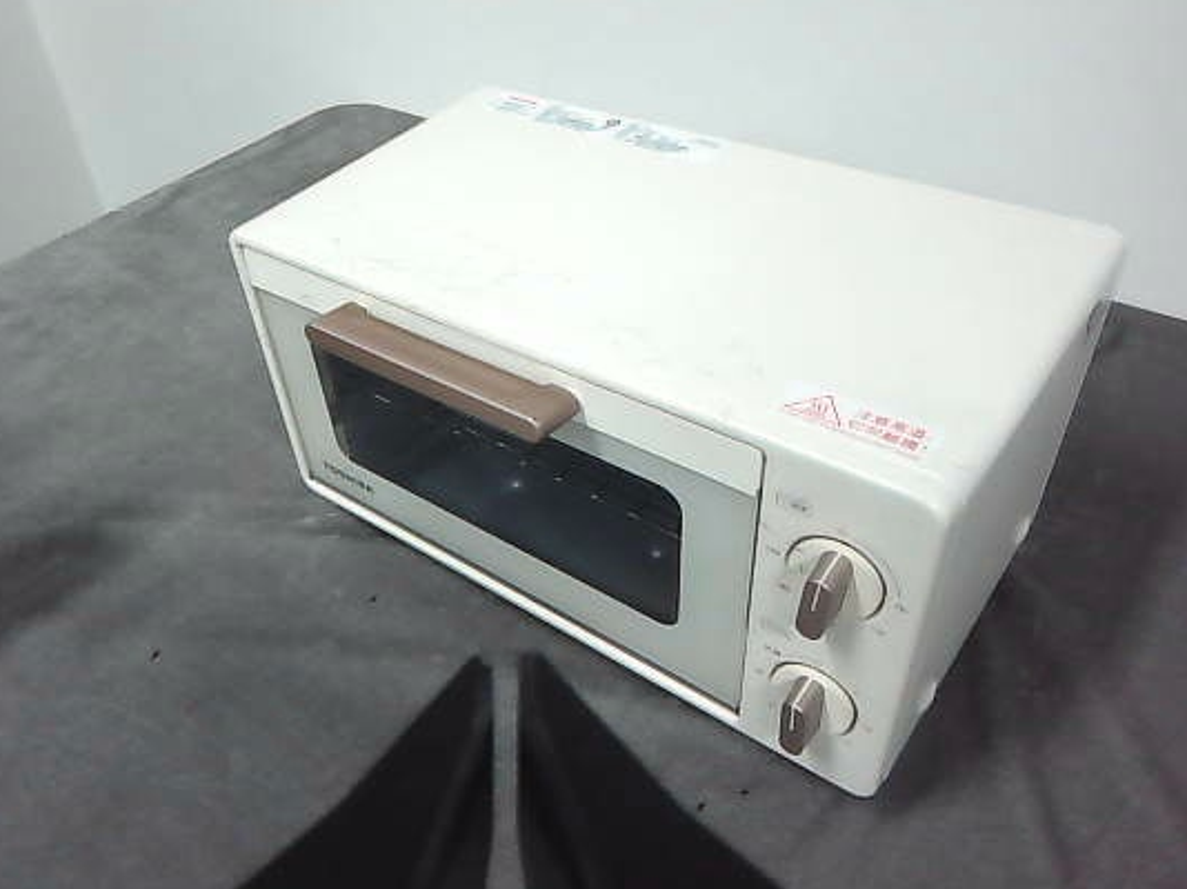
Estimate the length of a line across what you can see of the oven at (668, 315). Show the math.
Real size ≈ 27.0 cm
Endpoints: (508, 600), (762, 149)
Size in the image = √((762 - 508)² + (600 - 149)²) = 518 px
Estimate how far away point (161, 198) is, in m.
0.994
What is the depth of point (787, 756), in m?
0.443
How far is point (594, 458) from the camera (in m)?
0.429
